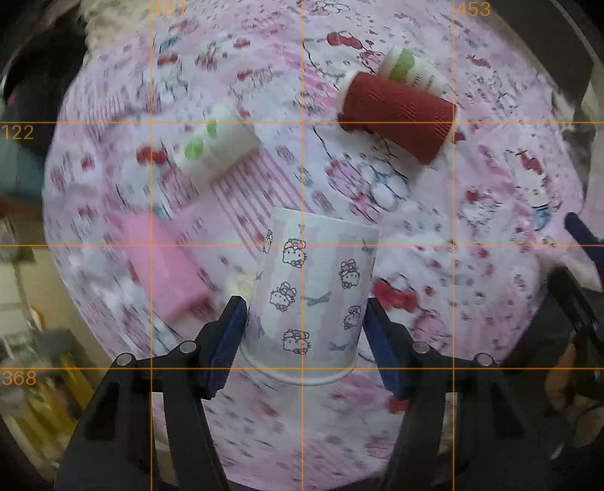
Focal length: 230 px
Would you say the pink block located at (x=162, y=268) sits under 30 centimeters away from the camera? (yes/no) yes
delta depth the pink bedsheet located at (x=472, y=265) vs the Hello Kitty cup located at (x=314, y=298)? around 14.5 centimeters
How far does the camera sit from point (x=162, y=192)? around 25.6 centimeters
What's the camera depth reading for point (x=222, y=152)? around 21.2 centimeters
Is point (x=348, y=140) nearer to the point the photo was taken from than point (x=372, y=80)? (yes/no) no
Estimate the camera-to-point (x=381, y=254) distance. around 24.7 centimeters
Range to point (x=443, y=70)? around 23.4 centimeters
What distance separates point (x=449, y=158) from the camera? around 24.8 centimeters
